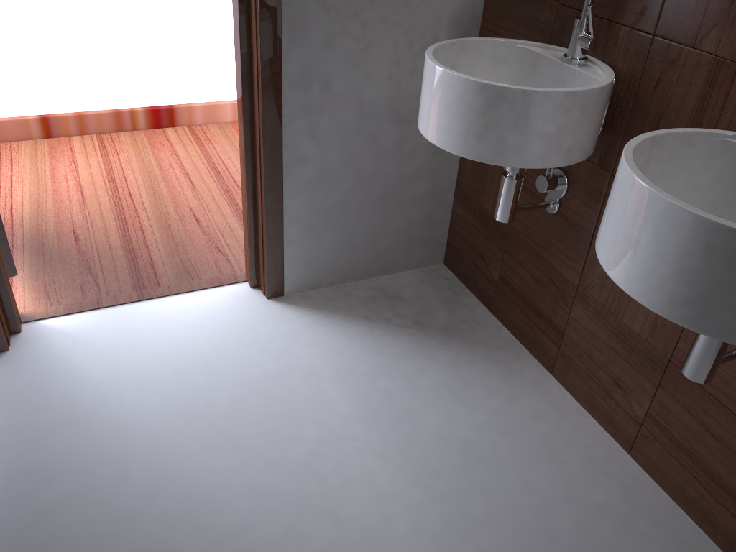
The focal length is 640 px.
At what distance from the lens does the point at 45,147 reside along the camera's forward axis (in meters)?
2.92

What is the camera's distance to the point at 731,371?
1.30m

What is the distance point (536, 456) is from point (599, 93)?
878 mm

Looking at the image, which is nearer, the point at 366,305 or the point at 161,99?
the point at 366,305

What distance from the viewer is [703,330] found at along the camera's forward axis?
0.89 metres

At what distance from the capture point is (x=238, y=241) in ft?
7.71

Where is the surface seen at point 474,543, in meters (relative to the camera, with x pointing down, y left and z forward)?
(0.58, -0.23, 1.39)

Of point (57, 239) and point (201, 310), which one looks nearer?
point (201, 310)

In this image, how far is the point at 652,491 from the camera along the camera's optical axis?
1533mm

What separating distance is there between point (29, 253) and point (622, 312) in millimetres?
1904

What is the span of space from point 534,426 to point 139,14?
2496 mm

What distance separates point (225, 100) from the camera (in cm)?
329

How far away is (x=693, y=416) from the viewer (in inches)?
55.6

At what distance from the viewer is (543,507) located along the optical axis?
147cm

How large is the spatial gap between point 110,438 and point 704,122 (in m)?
1.50

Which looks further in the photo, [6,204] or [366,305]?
[6,204]

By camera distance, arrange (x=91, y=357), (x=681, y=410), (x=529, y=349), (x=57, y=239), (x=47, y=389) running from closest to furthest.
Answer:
(x=681, y=410) → (x=47, y=389) → (x=91, y=357) → (x=529, y=349) → (x=57, y=239)

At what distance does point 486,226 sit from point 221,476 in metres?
1.09

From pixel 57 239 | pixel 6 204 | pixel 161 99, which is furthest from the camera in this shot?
pixel 161 99

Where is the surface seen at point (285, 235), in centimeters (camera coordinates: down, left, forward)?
(-13, 25, 197)

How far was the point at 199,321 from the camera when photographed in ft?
6.42

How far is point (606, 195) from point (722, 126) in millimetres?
337

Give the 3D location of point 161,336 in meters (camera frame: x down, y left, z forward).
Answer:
(0.18, 0.61, 1.89)
